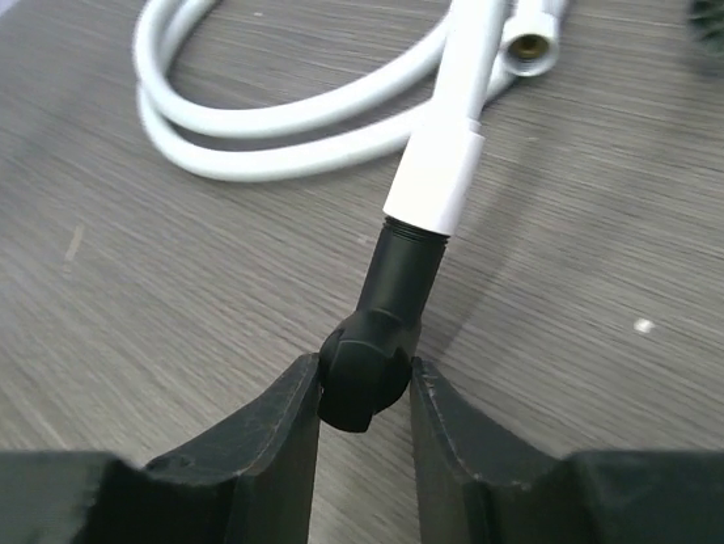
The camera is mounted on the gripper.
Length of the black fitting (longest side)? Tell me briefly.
At full length, the black fitting measures close to 5.8 centimetres.

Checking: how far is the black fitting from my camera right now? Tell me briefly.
Seen from the camera, the black fitting lies at a depth of 13.1 centimetres.

